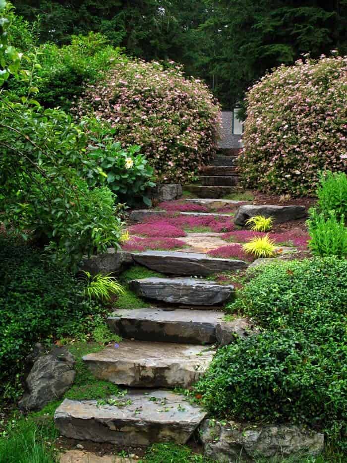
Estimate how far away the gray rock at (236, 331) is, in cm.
379.3
